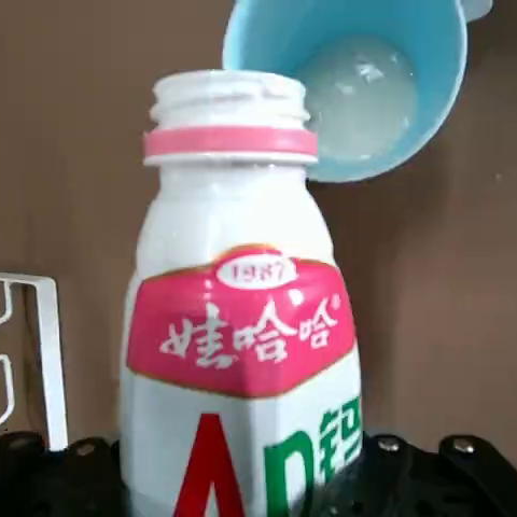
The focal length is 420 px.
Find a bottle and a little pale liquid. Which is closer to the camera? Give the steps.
Bottle: at (241, 357), depth ≈ 7.4 cm
Little pale liquid: at (353, 91), depth ≈ 19.9 cm
Compare the depths: 7.4 < 19.9
Answer: bottle
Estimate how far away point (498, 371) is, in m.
0.217
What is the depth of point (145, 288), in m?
0.081
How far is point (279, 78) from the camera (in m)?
0.085
